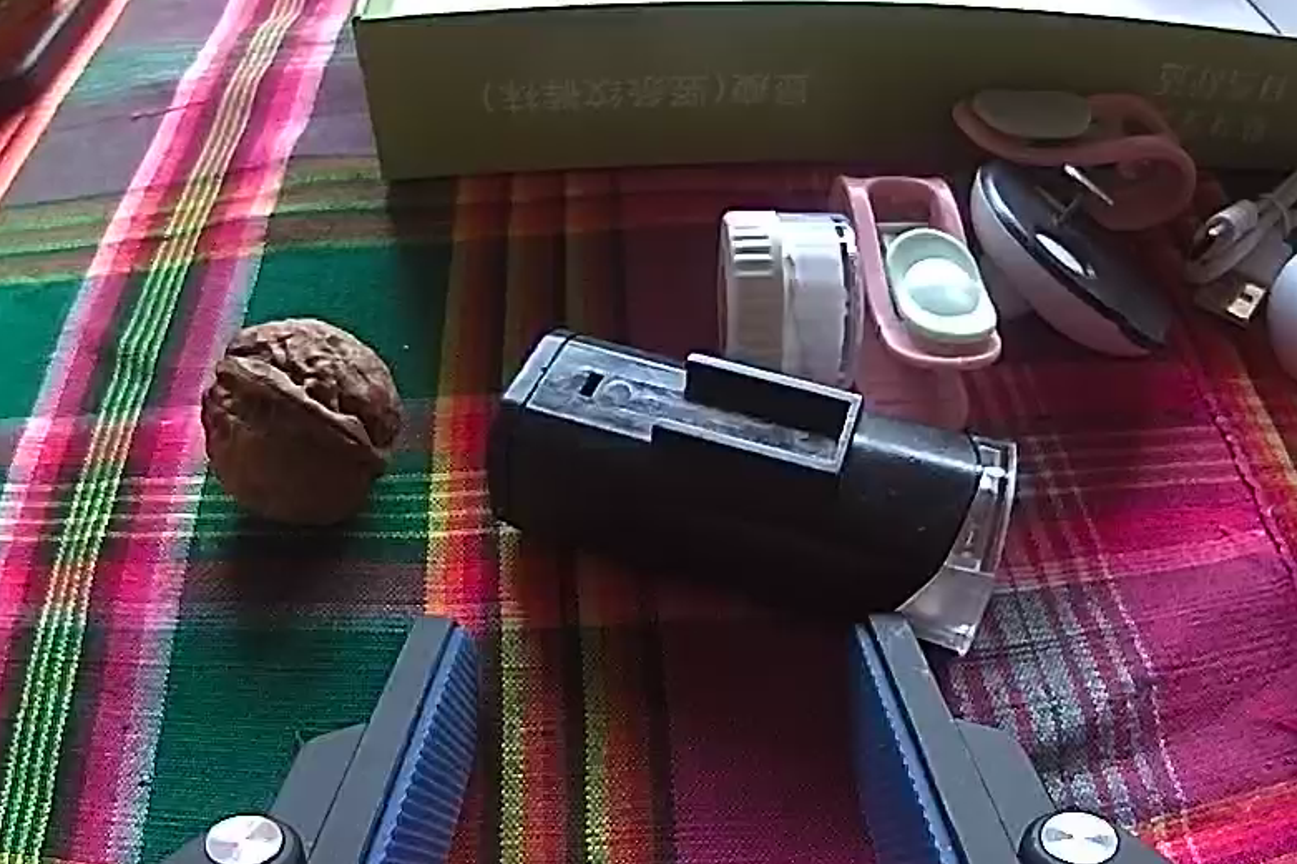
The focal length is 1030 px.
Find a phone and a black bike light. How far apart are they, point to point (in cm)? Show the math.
Phone: at (17, 5), depth ≈ 26.3 cm
Black bike light: at (748, 479), depth ≈ 12.1 cm
Offset in the image plane ≈ 25.3 cm
Depth offset = 26.3 - 12.1 = 14.2 cm
Distance = √(offset in the image plane² + depth offset²) = √(25.3² + 14.2²) = 29.0 cm
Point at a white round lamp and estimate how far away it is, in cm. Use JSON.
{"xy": [789, 296], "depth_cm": 14.1}
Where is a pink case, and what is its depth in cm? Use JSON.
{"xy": [922, 296], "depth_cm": 14.1}
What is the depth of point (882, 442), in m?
0.123
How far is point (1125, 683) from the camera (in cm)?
12.3
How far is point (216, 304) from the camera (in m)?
0.172
